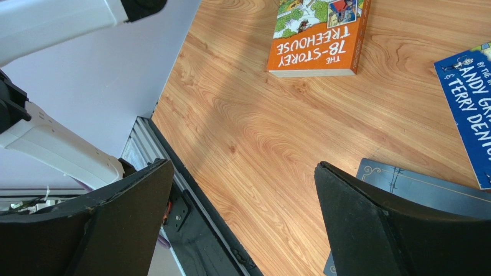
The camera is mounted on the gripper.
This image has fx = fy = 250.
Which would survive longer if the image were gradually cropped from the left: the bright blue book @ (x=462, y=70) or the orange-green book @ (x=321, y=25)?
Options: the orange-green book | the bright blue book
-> the bright blue book
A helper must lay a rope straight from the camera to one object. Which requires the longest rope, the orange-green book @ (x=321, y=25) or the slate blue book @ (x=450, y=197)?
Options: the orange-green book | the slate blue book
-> the orange-green book
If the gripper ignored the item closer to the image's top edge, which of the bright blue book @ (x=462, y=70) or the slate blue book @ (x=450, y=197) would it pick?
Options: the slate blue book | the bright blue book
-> the slate blue book
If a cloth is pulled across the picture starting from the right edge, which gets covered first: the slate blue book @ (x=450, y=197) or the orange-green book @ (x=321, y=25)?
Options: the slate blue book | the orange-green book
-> the slate blue book
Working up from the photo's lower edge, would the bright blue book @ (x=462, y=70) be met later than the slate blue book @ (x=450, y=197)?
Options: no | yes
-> yes
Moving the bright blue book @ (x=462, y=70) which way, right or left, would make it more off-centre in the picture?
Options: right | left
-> right
